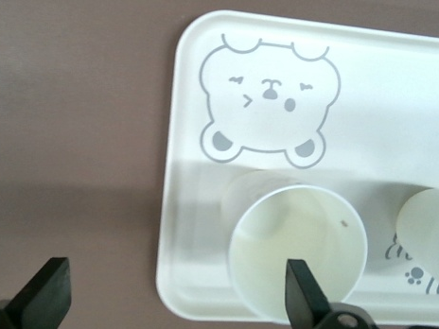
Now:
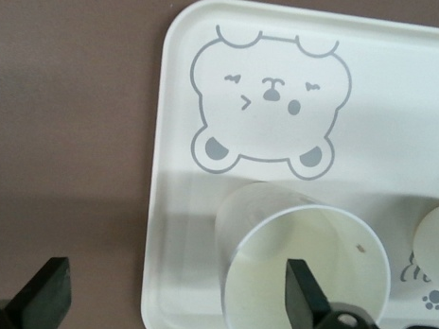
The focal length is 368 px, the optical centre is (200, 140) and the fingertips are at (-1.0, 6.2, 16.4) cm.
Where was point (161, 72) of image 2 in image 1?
[174, 74]
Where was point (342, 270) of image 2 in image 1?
[329, 246]
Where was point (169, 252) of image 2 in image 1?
[181, 231]
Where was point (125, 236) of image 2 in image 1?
[141, 218]
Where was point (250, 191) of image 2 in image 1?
[251, 178]
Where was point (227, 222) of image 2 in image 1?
[231, 203]
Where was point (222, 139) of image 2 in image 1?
[227, 133]
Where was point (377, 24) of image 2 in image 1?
[363, 32]
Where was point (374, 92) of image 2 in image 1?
[360, 91]
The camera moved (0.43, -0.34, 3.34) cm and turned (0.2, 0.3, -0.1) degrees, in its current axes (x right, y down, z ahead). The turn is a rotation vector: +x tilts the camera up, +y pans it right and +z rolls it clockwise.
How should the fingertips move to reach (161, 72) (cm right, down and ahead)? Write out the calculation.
Match in image 1: (174, 74)
Lens distortion: small, but the parallax is too slight for a reliable depth
Estimated depth ≈ 21.0 cm
Right of the camera = (x − centre x) × depth / focal length = (161 − 200) × 21.0 / 368 = -2.2 cm
Down from the camera = (y − centre y) × depth / focal length = (72 − 140) × 21.0 / 368 = -3.9 cm
From the fingertips = (right, down, depth) − fingertips = (-2.2, -3.9, 21.0) − (-1.0, 6.2, 16.4) = (-1.2, -10.1, 4.6) cm
Between the fingers? no
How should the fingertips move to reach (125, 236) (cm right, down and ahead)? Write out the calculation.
Match in image 1: (141, 218)
Lens distortion: small
Without the rotation = (141, 218) rotated by (-0.2, -0.3, 0.1) degrees = (139, 219)
Disparity in y = 219 − 236 = -17 px
Pixels from centre = 219 − 140 = 79 px
Depth = (focal length × move down − pixels from centre × move ahead) / disparity = (368 × (-0.34) − 79 × 3.34) / (-17) = (-125.12 − 263.86) / (-17) = -388.98 / (-17) = 22.9 cm
Right of the camera = (x − centre x) × depth / focal length = (125 − 200) × 22.9 / 368 = -4.7 cm
Down from the camera = (y − centre y) × depth / focal length = (236 − 140) × 22.9 / 368 = 6.0 cm
From the fingertips = (right, down, depth) − fingertips = (-4.7, 6.0, 22.9) − (-1.0, 6.2, 16.4) = (-3.7, -0.2, 6.5) cm
Between the fingers? no
